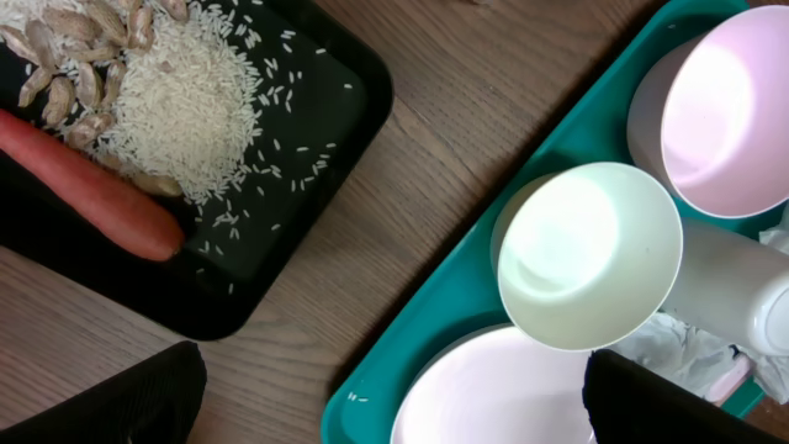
Question: Of the white bowl at column 589, row 253 and the teal tray at column 453, row 307, which is farther away from the fingertips on the gripper?
1. the teal tray 2. the white bowl
Answer: 2

Question: To avoid the black tray at column 181, row 297, does the gripper go right or left?
1. left 2. right
Answer: 2

Question: In the picture, would the carrot at column 121, row 211 be moved right or left to get to the teal tray at column 453, row 307?
1. right 2. left
Answer: 1

Question: Ignoring horizontal offset, is the carrot at column 121, row 211 down or up from the teal tray at column 453, row 307 in the frame?
1. down 2. up
Answer: 2

Question: Up or down in the image: which way must the carrot at column 121, row 211 move to reach the black tray at column 181, row 297?
1. up 2. down
Answer: 2

